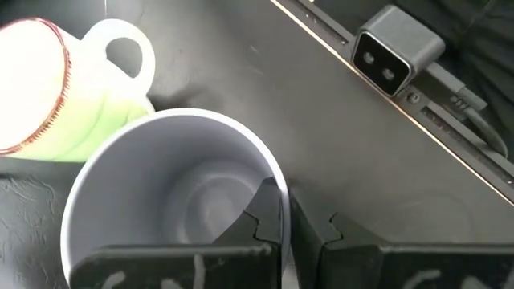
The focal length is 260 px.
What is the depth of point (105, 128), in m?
0.177
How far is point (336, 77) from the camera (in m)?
0.210
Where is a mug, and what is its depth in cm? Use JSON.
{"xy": [72, 97], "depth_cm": 14.8}
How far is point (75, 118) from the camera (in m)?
0.153
